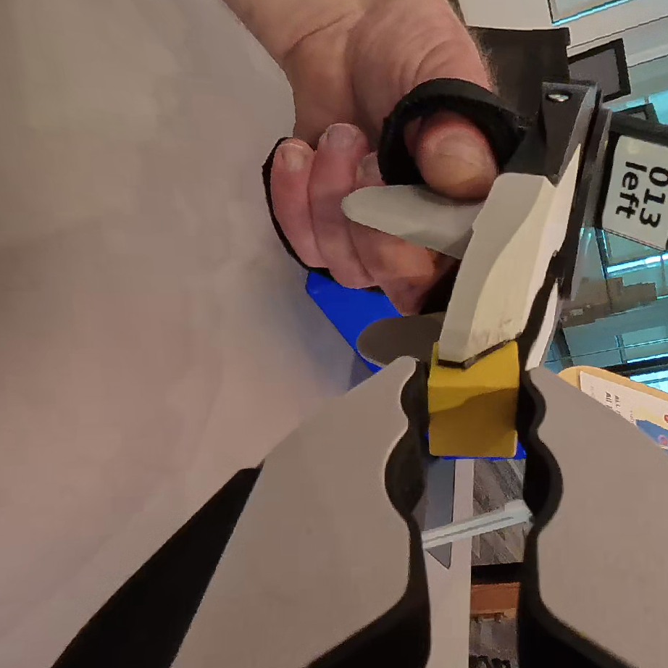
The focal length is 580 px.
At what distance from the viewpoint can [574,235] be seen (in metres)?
0.197

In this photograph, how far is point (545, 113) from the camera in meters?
0.162

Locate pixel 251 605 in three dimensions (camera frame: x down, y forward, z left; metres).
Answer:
(0.034, 0.073, 0.009)

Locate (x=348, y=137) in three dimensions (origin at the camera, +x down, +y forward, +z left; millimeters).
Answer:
(-66, 216, -10)

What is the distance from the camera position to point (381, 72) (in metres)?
0.219

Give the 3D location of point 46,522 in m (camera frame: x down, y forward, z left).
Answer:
(0.070, 0.236, 0.098)

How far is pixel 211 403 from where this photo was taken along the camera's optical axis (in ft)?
1.061

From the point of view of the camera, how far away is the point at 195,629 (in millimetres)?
72

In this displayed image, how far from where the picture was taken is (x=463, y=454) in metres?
0.128

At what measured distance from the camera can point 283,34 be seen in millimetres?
256

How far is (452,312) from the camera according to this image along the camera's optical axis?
0.427 ft

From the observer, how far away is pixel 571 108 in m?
0.160
